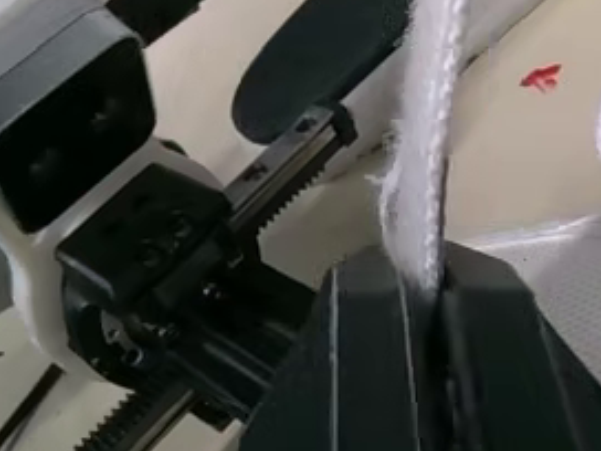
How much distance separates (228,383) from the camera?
0.19 m

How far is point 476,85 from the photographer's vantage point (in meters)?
0.27

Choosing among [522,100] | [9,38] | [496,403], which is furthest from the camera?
[522,100]

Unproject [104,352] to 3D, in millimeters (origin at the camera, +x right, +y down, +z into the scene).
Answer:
(-49, 32, 217)

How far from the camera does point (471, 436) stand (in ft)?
0.21

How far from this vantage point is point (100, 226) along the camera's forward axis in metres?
0.21

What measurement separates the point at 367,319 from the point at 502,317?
0.48 inches

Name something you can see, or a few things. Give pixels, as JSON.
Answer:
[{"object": "white strap", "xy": [447, 5]}]

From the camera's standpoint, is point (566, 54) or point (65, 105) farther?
point (566, 54)

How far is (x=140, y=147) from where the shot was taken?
8.50 inches

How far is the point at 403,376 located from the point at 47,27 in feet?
0.43

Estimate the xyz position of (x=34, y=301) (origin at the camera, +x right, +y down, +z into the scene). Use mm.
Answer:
(-65, 19, 215)

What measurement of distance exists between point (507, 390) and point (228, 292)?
0.478 ft

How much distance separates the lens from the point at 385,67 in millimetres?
282

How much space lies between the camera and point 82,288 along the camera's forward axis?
0.20m

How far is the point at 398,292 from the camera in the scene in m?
0.08

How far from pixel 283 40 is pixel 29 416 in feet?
0.58

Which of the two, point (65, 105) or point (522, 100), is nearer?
point (65, 105)
